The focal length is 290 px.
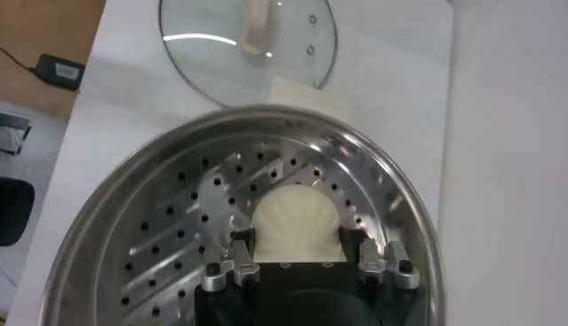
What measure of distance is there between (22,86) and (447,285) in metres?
1.393

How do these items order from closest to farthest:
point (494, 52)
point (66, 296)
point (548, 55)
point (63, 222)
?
1. point (66, 296)
2. point (63, 222)
3. point (548, 55)
4. point (494, 52)

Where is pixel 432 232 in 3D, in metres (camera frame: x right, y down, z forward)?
(0.132, 0.058, 0.263)

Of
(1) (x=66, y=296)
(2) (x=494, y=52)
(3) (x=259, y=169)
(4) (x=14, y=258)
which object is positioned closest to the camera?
(1) (x=66, y=296)

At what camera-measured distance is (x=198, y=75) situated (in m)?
0.441

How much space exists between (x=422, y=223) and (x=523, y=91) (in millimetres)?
324

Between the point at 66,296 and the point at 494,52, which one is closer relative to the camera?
the point at 66,296

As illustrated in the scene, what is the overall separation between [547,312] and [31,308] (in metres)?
0.825

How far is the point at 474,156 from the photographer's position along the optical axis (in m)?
0.481

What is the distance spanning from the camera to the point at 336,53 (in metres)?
0.505

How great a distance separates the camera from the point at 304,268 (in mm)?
159

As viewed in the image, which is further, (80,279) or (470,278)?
(470,278)

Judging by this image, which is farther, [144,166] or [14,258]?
[14,258]

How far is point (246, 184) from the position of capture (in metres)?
0.290

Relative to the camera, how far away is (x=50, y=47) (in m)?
1.049

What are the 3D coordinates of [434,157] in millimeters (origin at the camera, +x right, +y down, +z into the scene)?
(268, -20, 526)

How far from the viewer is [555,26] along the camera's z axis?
414 millimetres

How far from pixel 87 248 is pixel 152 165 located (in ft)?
0.256

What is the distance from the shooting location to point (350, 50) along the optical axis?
1.681 ft

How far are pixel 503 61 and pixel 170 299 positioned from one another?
1.884 feet

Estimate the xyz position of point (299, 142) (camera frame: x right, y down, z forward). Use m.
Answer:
(0.013, -0.027, 0.296)

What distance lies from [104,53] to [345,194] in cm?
38.9

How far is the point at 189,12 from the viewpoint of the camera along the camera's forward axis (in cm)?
45.1
